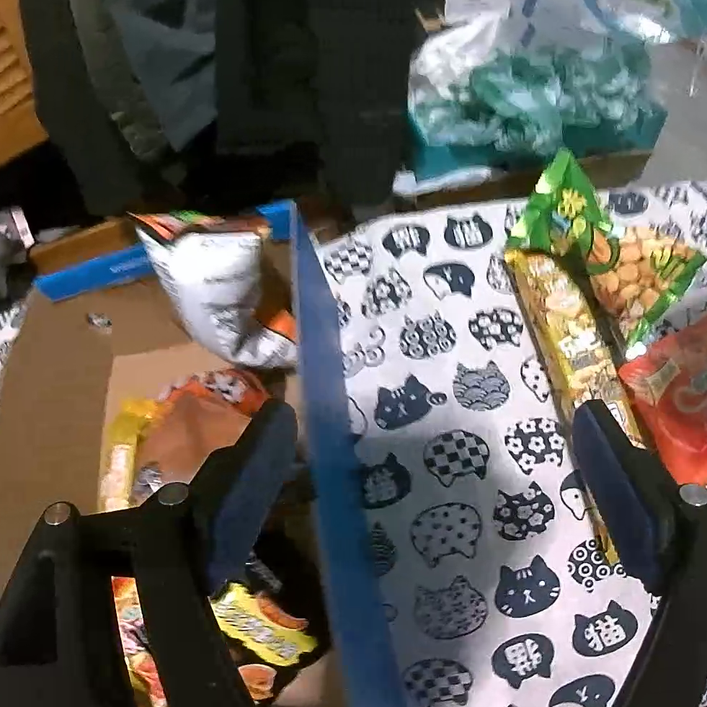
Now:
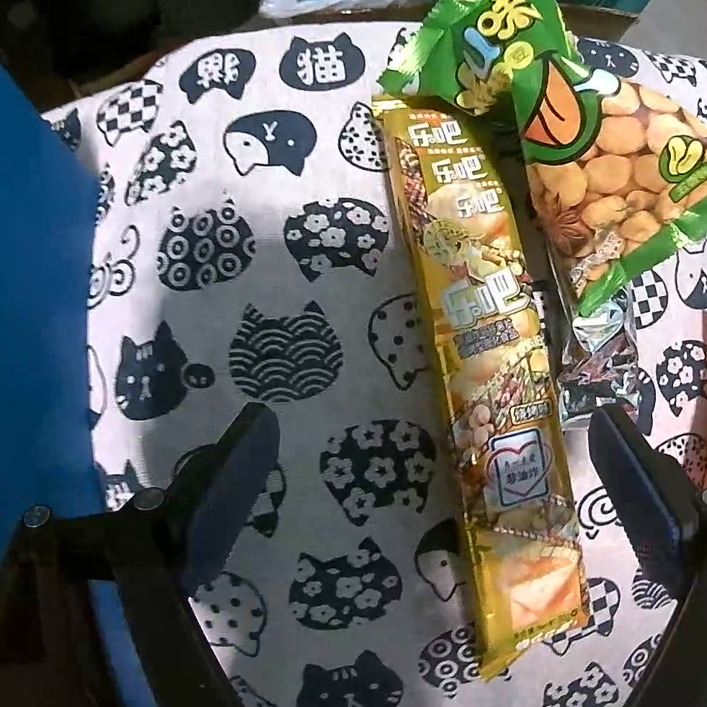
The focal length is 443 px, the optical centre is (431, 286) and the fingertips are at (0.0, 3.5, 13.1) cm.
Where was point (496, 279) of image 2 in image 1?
[583, 335]
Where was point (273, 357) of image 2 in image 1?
[475, 388]
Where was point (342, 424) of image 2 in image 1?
[514, 420]
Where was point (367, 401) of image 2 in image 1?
[525, 409]
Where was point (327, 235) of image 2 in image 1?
[491, 327]
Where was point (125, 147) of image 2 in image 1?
[351, 284]
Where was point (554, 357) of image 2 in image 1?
[618, 369]
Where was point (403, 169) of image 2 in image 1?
[530, 288]
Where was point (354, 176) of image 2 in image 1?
[499, 296]
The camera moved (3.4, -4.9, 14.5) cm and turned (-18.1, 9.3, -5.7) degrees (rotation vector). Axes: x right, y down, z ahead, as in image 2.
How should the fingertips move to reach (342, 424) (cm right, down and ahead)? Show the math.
In image 1: (514, 420)
Lens distortion: small
Corrected for the turn = (514, 420) rotated by (18.1, -9.3, 5.7) degrees = (433, 279)
Parallax in y = 279 − 424 = -145 px
Pixels from centre = 279 − 286 = -7 px
Depth = (focal length × move down − pixels from centre × move ahead) ÷ parallax = (443 × (-4.9) − (-7) × 14.5) ÷ (-145) = (-2170.7 − (-101.5)) ÷ (-145) = -2069.2 ÷ (-145) = 14.3 cm
Right of the camera ≈ -3.0 cm
Down from the camera ≈ 4.7 cm
Offset = (right, down, depth) − fingertips = (-3.0, 4.7, 14.3) − (0.0, 3.5, 13.1) = (-3.0, 1.2, 1.2) cm
Between the fingers? maybe
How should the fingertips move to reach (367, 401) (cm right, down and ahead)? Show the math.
In image 1: (525, 409)
Lens distortion: small
Corrected for the turn = (525, 409) rotated by (18.1, -9.3, 5.7) degrees = (444, 270)
Parallax in y = 270 − 401 = -131 px
Pixels from centre = 270 − 286 = -16 px
Depth = (focal length × move down − pixels from centre × move ahead) ÷ parallax = (443 × (-4.9) − (-16) × 14.5) ÷ (-131) = (-2170.7 − (-232)) ÷ (-131) = -1938.7 ÷ (-131) = 14.8 cm
Right of the camera ≈ -2.2 cm
Down from the camera ≈ 4.0 cm
Offset = (right, down, depth) − fingertips = (-2.2, 4.0, 14.8) − (0.0, 3.5, 13.1) = (-2.2, 0.5, 1.7) cm
Between the fingers? no
